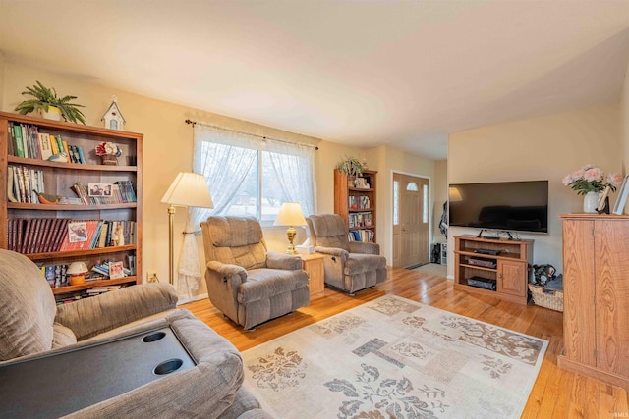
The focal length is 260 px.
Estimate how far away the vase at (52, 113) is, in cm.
206.8
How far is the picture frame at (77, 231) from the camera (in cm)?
219.5
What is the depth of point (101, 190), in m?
2.381
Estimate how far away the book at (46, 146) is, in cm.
206.4
